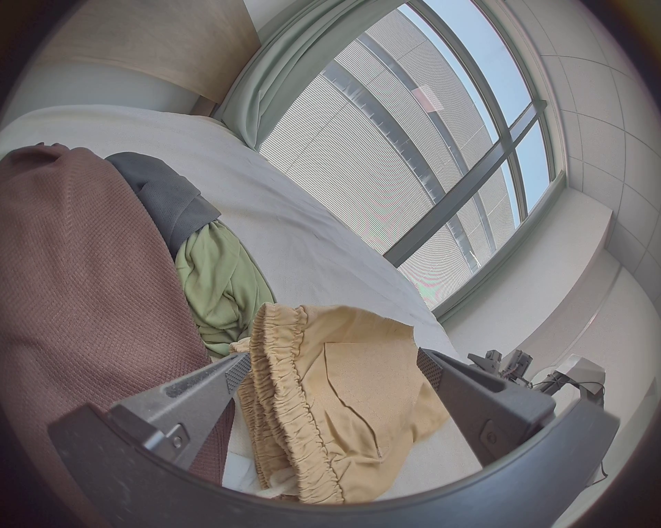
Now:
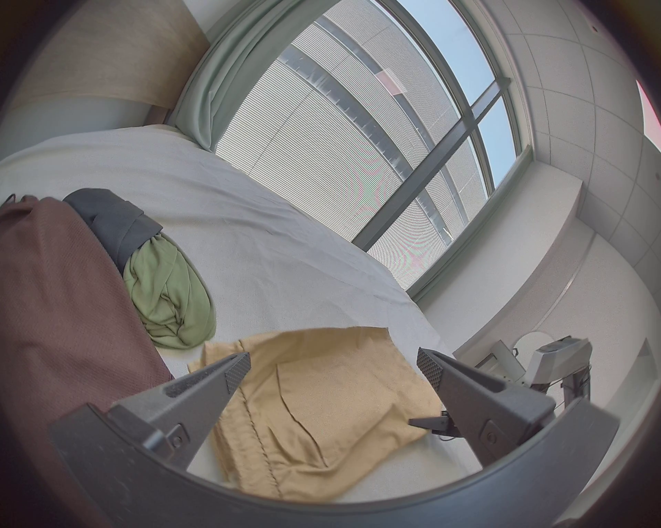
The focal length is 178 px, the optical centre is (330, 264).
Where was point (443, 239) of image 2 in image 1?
[469, 264]
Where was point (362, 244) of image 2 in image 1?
[391, 262]
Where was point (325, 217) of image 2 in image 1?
[359, 229]
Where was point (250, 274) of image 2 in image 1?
[305, 279]
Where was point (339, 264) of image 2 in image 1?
[378, 278]
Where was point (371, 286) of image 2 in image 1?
[406, 304]
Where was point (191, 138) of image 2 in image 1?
[237, 135]
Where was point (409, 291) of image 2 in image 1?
[434, 312]
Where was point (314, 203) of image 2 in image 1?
[350, 214]
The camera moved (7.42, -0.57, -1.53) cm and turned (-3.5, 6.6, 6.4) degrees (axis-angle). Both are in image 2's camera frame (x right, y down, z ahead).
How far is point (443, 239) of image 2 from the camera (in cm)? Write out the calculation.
In image 1: (469, 264)
Lens distortion: too large to triangulate
Depth by eye ≈ 179.0 cm
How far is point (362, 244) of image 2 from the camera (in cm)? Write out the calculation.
In image 1: (391, 262)
Lens distortion: small
With the camera's turn undone = (391, 262) rotated by (3.5, -6.6, -6.4) degrees = (368, 246)
Parallax in x = 368 - 362 = 6 px, too small to triangulate
Depth by eye ≈ 152.2 cm
